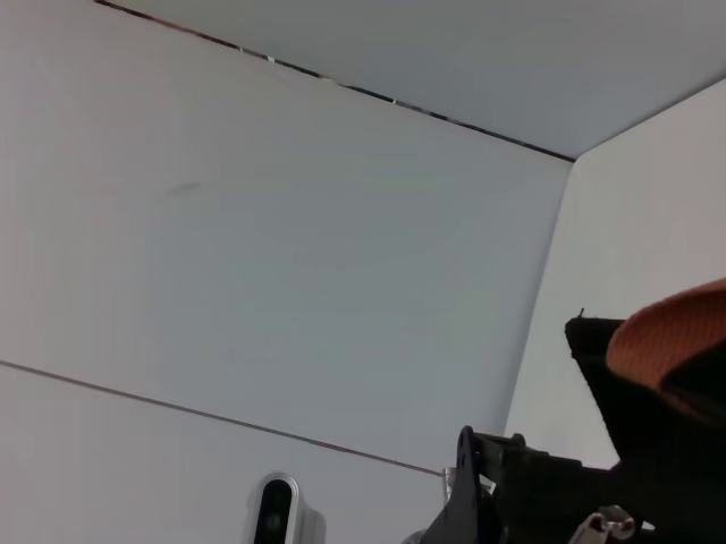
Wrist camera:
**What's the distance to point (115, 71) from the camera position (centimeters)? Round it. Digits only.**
75

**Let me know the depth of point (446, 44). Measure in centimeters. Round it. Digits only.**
67

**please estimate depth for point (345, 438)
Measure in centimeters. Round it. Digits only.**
78

